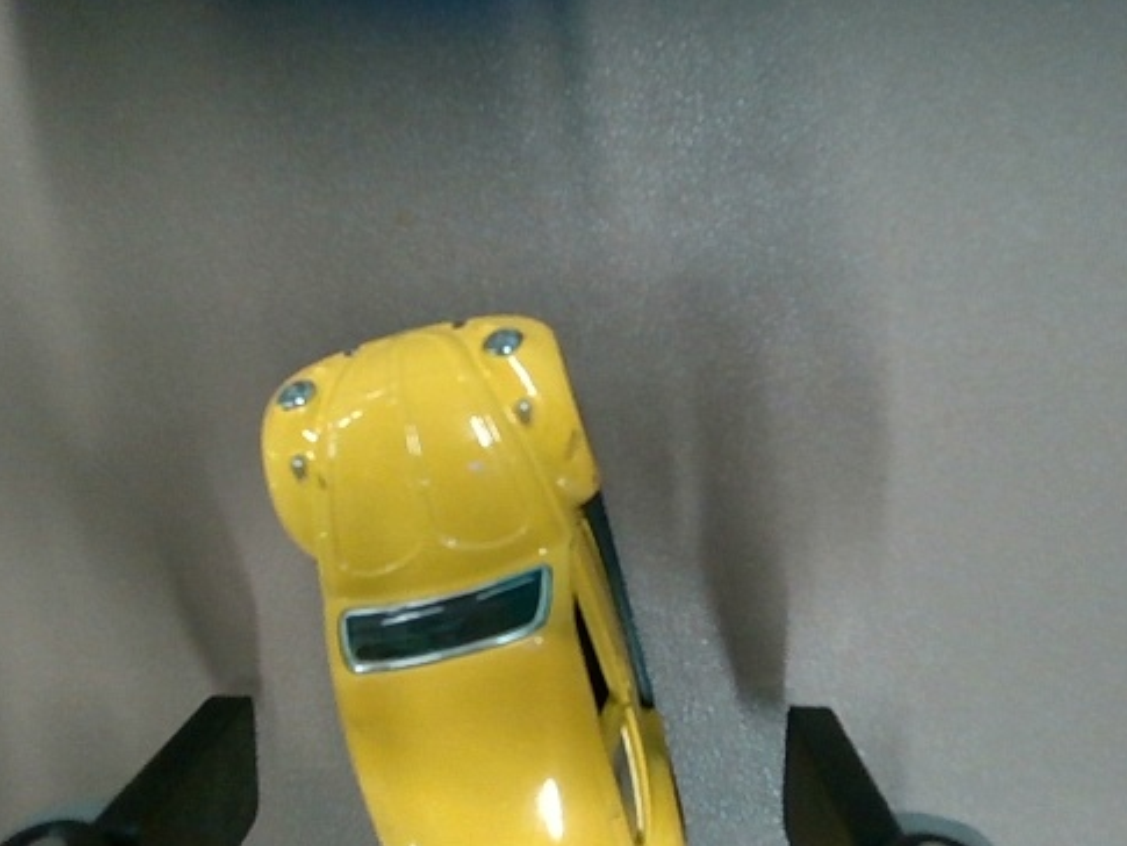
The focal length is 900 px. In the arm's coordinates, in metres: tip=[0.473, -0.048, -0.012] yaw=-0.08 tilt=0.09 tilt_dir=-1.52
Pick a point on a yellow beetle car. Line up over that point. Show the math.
Yellow beetle car: pixel (428, 463)
Spot straight below the gripper: (522, 754)
Offset right in the picture ≈ -0.008 m
Offset up in the picture ≈ 0.064 m
Picture right, in the arm's axes = (cos(yaw), sin(yaw)) = (cos(-0.08), sin(-0.08)) = (0.997, -0.080)
Picture up, in the arm's axes = (-sin(yaw), cos(yaw)) = (0.080, 0.997)
Move = offset right · picture right + offset up · picture up = -0.008 · (0.997, -0.080) + 0.064 · (0.080, 0.997) = (-0.003, 0.064) m
New position = tip + move = (0.473, -0.048) + (-0.003, 0.064) = (0.470, 0.016) m
Length of the move = √((-0.003)² + 0.064²) = 0.064 m
Already lined up (within 0.02 m)? 0.064 ≥ 0.02, so no
